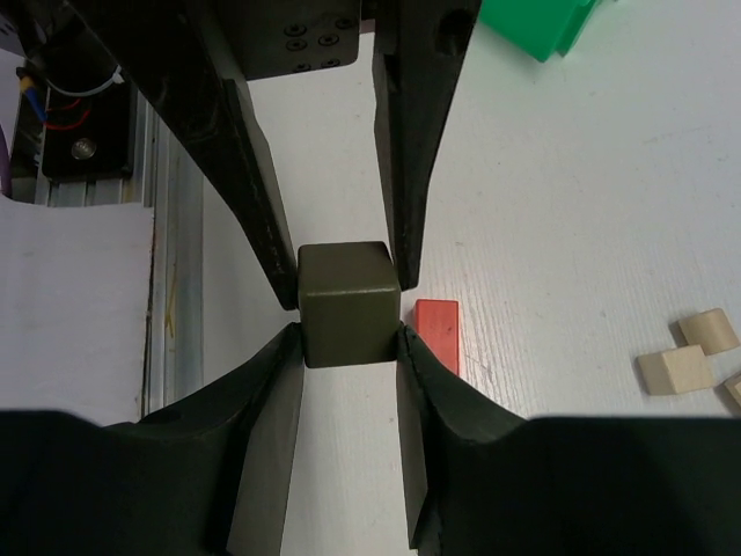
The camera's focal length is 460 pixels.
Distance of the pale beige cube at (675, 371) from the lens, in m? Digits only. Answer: 0.304
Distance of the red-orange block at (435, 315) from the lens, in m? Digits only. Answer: 0.314
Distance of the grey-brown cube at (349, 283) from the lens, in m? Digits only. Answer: 0.131
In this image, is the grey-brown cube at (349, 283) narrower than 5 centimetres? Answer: yes
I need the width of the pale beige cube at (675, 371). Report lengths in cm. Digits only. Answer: 2.8
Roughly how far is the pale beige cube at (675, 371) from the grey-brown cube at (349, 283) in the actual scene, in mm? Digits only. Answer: 280
